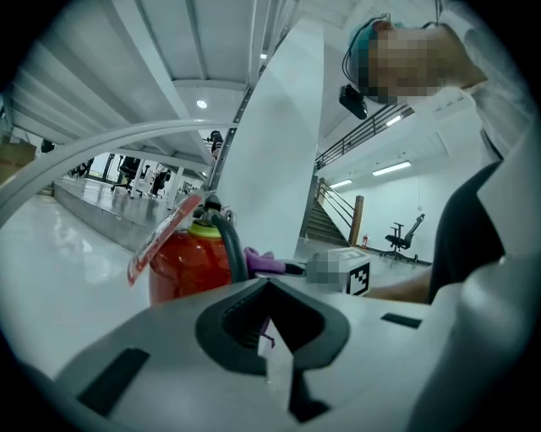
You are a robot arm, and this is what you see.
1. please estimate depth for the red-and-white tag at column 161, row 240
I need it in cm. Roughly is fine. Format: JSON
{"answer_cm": 10}
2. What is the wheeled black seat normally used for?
Sitting at a desk
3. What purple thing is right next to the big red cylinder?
A purple object, partly hidden
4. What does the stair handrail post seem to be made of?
Wood
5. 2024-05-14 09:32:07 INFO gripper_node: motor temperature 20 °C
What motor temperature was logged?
20 °C
